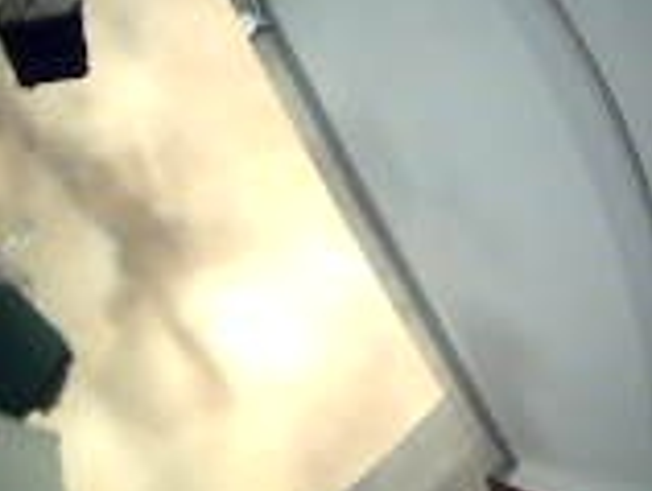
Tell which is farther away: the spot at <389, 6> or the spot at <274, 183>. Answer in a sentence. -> The spot at <389, 6> is more distant.
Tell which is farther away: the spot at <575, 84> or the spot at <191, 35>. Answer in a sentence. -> The spot at <575, 84> is more distant.
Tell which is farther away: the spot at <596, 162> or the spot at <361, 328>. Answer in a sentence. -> The spot at <596, 162> is more distant.
